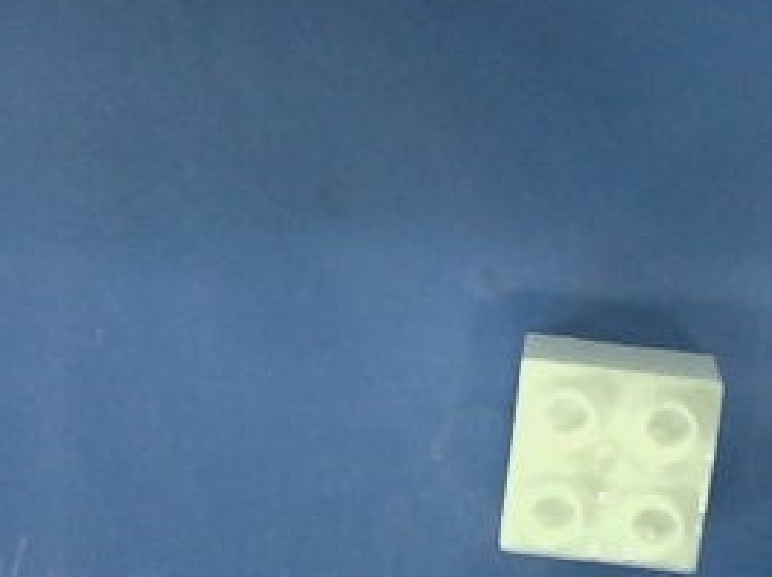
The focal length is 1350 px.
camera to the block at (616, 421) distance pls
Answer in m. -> Maybe 0.213 m.
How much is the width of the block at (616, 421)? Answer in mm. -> Just about 32 mm.
